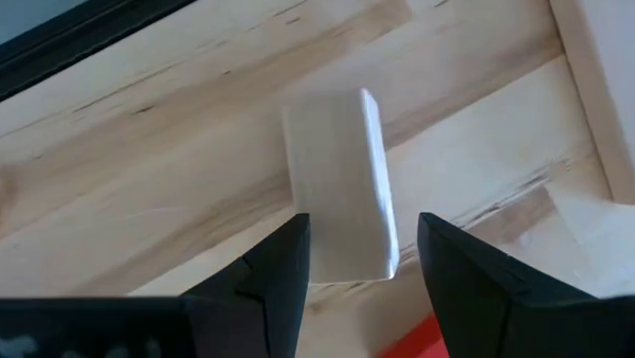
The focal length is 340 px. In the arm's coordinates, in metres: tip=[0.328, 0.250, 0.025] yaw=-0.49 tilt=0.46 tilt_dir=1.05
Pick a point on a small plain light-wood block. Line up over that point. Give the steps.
Small plain light-wood block: at (340, 183)
Where the gripper would land: (367, 225)
Offset right in the picture ≈ -0.009 m
Offset up in the picture ≈ 0.015 m
Picture right, in the arm's axes = (cos(yaw), sin(yaw)) = (cos(-0.49), sin(-0.49)) = (0.882, -0.471)
Picture up, in the arm's axes = (-sin(yaw), cos(yaw)) = (0.471, 0.882)
Move = offset right × picture right + offset up × picture up = -0.009 × (0.882, -0.471) + 0.015 × (0.471, 0.882) = (-0.001, 0.017) m
Goal = tip + move = (0.328, 0.250) + (-0.001, 0.017) = (0.327, 0.267) m
Length of the move = √((-0.001)² + 0.017²) = 0.017 m
Lined up to begin with (within 0.02 m)? 0.017 < 0.02, so yes
